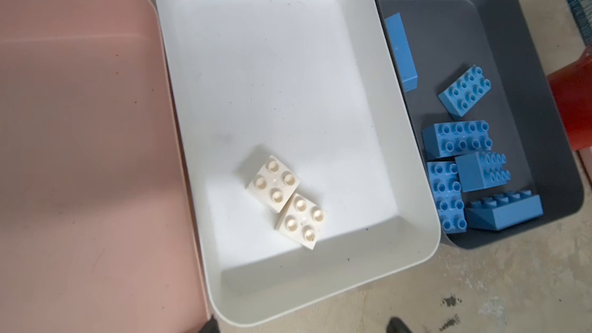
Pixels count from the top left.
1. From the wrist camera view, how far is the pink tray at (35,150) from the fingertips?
That's about 22.8cm.
